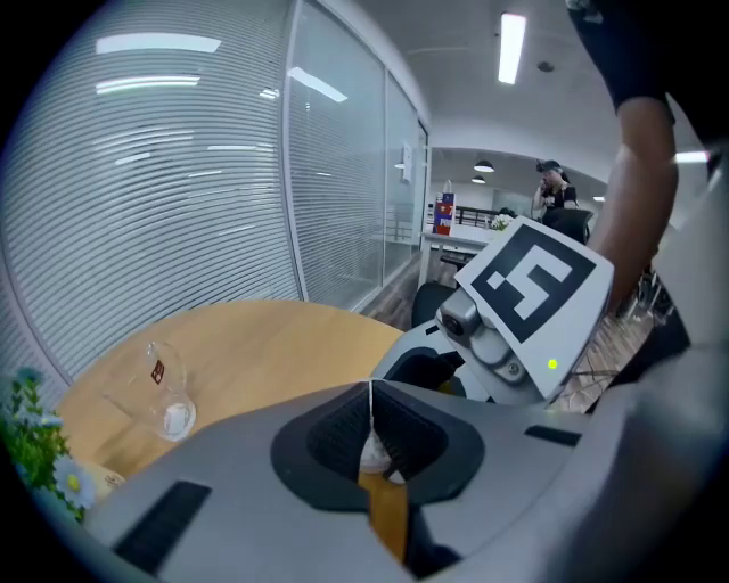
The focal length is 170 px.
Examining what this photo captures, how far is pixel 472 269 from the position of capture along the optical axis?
4.17 inches

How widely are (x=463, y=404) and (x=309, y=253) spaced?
3.166 feet

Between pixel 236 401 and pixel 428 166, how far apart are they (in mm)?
3762

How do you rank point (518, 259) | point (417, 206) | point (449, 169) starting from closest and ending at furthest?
point (518, 259) < point (417, 206) < point (449, 169)

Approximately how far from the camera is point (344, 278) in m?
1.291

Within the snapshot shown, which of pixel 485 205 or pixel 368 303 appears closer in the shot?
pixel 368 303

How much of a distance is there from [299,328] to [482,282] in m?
0.286

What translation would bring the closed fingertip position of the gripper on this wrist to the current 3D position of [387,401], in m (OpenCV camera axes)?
(0.004, 0.007, -0.024)

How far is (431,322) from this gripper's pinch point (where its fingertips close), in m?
0.071

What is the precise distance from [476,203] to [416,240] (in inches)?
97.50

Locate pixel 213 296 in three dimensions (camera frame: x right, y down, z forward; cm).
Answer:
(-58.5, 1.5, 53.2)

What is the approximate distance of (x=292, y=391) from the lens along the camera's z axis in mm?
187

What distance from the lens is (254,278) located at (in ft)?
2.224

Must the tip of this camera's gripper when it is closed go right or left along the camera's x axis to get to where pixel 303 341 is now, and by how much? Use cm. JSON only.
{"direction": "left", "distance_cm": 11.1}

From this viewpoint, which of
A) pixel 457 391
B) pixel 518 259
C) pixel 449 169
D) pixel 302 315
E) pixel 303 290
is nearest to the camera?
pixel 518 259

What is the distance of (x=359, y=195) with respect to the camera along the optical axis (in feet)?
3.867

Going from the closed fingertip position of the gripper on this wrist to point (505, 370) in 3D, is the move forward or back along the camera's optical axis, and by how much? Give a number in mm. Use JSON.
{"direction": "back", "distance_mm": 31}

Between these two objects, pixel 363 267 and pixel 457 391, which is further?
pixel 363 267

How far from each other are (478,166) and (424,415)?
5.125 metres

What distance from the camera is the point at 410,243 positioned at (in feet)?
8.776

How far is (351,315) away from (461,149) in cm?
391.3

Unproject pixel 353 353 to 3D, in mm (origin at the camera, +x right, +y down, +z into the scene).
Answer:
(-18, 89, 243)

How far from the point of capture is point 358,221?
1258 mm

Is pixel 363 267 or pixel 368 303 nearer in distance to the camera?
pixel 363 267

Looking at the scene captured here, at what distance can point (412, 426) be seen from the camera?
64 millimetres

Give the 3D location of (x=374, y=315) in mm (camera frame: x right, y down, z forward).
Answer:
(73, 214, 1563)

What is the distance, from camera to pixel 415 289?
2.006m
